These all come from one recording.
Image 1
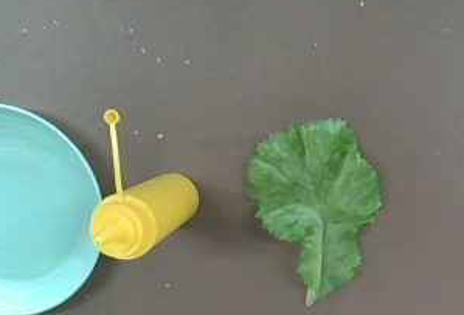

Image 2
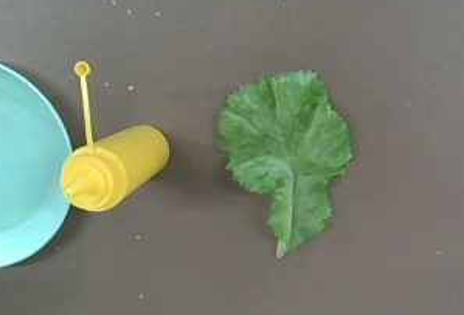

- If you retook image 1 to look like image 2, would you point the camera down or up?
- Down
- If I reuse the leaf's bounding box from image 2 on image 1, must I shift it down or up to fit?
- Down
